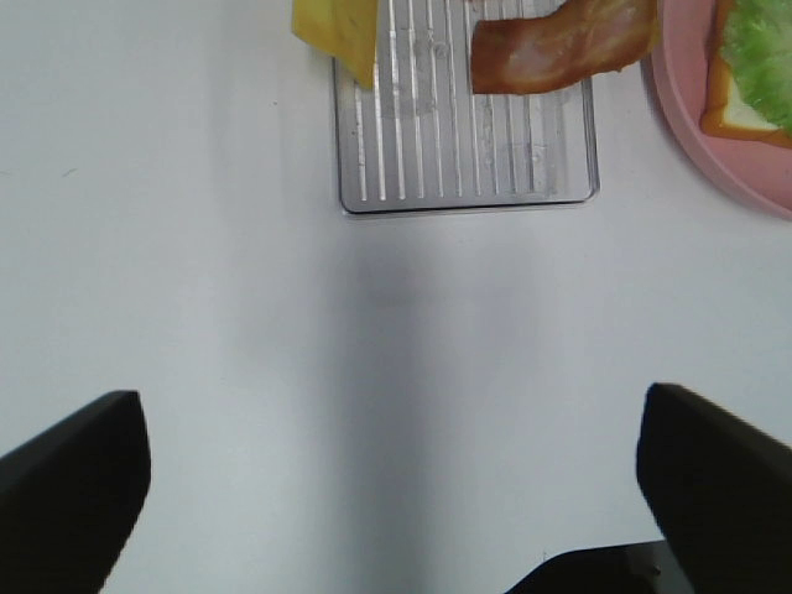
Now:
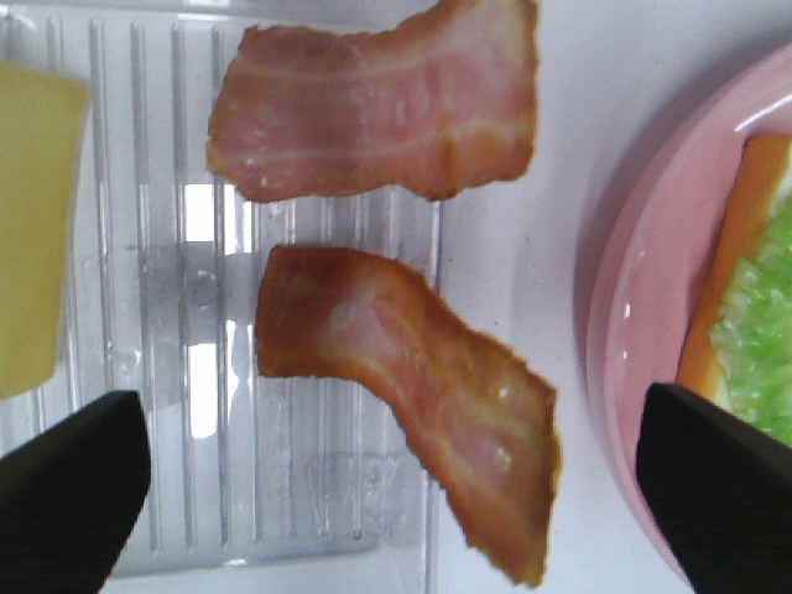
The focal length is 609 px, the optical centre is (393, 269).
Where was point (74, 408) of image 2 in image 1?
[379, 113]
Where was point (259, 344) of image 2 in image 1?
[472, 76]
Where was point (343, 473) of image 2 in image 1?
[521, 155]
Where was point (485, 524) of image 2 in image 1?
[624, 49]
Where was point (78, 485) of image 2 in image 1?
on the gripper
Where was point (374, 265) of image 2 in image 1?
[533, 22]
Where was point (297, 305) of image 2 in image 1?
[494, 46]
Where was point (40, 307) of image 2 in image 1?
[373, 43]
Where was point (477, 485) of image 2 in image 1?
[616, 42]
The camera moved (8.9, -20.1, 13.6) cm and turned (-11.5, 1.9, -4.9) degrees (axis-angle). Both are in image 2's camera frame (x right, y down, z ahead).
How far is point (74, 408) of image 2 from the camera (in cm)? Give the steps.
Same point in image 1: (379, 113)
Lens distortion: small
Without the rotation = (379, 113) rotated by (11.5, -1.9, 4.9) degrees = (377, -28)
Parallax in y = -28 - 408 = -436 px
Pixels from centre = -28 - 269 = -297 px
Depth = (focal length * move down - pixels from centre * move ahead) / parallax = (609 * (-20.1) - (-297) * 13.6) / (-436) = (-12240.9 - (-4039.2)) / (-436) = -8201.7 / (-436) = 18.8 cm
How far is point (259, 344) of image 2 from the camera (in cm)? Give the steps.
Same point in image 1: (472, 76)
Lens distortion: small
Without the rotation = (472, 76) rotated by (11.5, -1.9, 4.9) degrees = (481, -61)
Parallax in y = -61 - 344 = -405 px
Pixels from centre = -61 - 269 = -330 px
Depth = (focal length * move down - pixels from centre * move ahead) / parallax = (609 * (-20.1) - (-330) * 13.6) / (-405) = (-12240.9 - (-4488)) / (-405) = -7752.9 / (-405) = 19.1 cm
